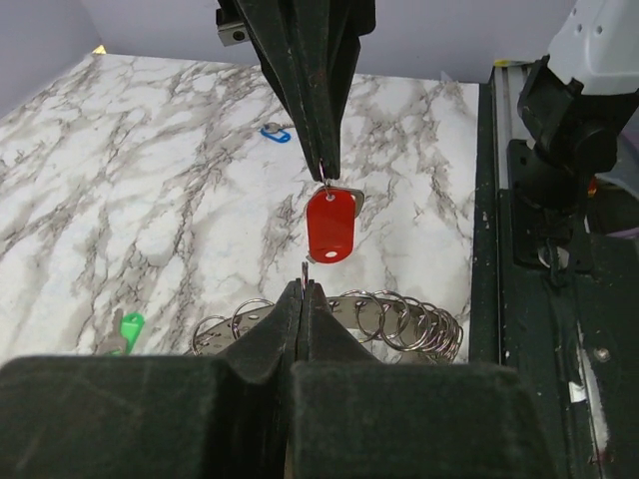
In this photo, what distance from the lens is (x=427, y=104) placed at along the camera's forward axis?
1.865 feet

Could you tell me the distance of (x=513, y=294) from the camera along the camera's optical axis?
1.194 ft

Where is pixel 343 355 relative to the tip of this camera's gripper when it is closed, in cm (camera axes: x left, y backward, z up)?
(-1.1, 6.9, -0.4)

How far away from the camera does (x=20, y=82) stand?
63.9 centimetres

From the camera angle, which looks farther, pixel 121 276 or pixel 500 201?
pixel 500 201

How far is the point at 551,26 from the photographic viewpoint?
1.862 feet

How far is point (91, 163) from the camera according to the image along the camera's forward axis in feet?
1.71

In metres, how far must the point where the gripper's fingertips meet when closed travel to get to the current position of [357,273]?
0.24

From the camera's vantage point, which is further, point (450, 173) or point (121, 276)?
point (450, 173)

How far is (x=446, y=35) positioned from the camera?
60.9cm

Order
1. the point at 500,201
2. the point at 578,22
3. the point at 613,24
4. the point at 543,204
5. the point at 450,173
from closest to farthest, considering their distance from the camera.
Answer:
1. the point at 613,24
2. the point at 578,22
3. the point at 543,204
4. the point at 500,201
5. the point at 450,173

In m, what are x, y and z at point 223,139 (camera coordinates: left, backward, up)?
(0.137, -0.539, 0.145)

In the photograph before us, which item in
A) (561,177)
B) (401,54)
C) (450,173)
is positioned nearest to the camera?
(561,177)

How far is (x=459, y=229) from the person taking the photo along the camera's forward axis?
0.42 meters

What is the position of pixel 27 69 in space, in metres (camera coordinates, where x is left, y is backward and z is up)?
(0.492, -0.646, 0.292)

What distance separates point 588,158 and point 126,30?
2.638 feet

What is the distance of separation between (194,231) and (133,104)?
1.032 ft

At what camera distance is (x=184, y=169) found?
502 mm

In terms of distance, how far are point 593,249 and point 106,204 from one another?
1.772 ft

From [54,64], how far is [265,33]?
2.468 ft

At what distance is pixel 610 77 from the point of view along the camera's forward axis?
29.3 cm

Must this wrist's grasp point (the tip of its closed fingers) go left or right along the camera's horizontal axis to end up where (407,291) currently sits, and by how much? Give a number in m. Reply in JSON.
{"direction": "right", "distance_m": 0.087}

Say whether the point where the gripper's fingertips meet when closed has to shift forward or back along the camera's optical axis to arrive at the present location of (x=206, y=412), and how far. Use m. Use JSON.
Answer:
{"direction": "back", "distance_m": 0.114}

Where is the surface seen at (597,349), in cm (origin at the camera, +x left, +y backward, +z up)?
(-22.9, -32.2, -8.8)

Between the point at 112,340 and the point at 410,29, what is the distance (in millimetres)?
602

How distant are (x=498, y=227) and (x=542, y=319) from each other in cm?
11.3

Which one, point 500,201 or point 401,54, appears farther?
point 401,54
